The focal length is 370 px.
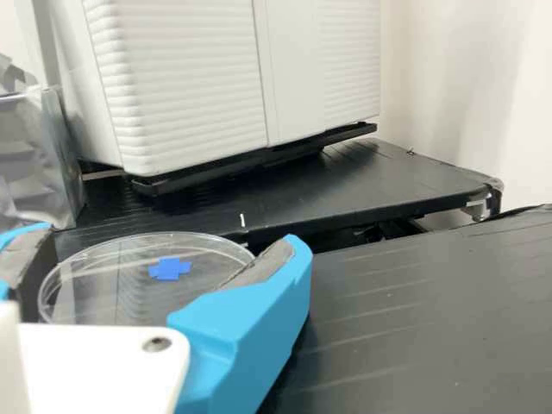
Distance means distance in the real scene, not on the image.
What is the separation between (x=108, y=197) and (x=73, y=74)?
0.123 metres

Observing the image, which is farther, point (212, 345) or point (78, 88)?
point (78, 88)

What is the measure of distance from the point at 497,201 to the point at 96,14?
0.331 metres

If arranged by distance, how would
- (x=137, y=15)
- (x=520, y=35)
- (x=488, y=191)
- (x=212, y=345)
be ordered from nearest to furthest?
(x=212, y=345) < (x=137, y=15) < (x=488, y=191) < (x=520, y=35)

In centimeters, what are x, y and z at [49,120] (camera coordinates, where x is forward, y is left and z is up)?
(30.7, 18.5, 7.0)

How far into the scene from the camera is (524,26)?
0.326 metres

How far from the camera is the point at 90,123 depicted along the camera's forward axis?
0.350 metres

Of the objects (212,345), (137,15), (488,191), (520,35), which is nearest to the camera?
(212,345)

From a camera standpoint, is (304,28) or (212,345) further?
(304,28)

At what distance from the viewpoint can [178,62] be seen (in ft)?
0.969

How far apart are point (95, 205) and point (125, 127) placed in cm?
11.9

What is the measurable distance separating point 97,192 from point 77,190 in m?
0.068

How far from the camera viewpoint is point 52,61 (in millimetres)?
381

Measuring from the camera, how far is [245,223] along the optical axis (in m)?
0.288

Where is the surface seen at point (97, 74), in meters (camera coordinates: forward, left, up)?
(0.300, 0.144, 0.105)

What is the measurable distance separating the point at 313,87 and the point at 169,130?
0.168 metres

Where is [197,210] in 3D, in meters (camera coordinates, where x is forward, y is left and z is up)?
(0.328, 0.072, -0.004)

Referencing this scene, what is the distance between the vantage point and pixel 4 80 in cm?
32.6

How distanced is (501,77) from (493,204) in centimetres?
13.9

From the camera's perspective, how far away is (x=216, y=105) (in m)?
0.324

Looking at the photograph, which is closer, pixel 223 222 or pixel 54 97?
pixel 223 222

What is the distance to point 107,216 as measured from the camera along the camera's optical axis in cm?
34.3

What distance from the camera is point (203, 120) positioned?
31.9 centimetres
